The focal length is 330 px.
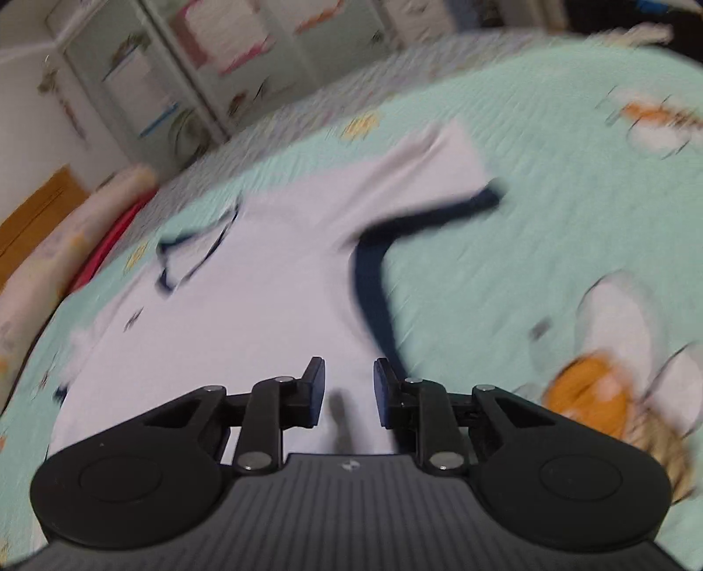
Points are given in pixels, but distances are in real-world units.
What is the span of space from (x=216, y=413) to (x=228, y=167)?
3.027ft

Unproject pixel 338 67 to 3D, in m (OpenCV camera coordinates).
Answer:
(-0.090, -1.433, 1.785)

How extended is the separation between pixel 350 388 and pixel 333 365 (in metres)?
0.020

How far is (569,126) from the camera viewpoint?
8.92 inches

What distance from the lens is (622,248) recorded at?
0.131 m

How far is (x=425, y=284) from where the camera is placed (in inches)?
7.29

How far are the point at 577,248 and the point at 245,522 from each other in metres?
0.186

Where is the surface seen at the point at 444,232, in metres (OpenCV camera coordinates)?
(0.060, -0.037, 0.208)

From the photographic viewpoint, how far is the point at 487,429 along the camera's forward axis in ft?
0.232

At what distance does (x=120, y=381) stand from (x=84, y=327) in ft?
1.431

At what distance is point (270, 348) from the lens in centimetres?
21.2

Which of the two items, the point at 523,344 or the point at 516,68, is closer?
the point at 523,344

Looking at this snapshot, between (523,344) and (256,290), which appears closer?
(523,344)

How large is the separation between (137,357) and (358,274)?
0.920ft

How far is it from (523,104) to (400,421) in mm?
369

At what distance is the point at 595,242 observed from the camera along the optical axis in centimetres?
14.4

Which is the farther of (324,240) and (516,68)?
(516,68)

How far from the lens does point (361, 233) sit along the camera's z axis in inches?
9.91

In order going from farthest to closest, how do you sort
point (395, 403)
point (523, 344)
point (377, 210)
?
point (377, 210), point (523, 344), point (395, 403)

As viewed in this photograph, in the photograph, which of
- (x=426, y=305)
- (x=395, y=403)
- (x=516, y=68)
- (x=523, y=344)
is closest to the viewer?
(x=395, y=403)

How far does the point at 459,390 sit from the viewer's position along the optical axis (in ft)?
0.433

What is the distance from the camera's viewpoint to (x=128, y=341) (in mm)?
360

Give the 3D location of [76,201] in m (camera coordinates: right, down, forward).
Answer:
(-1.476, -0.468, 1.243)
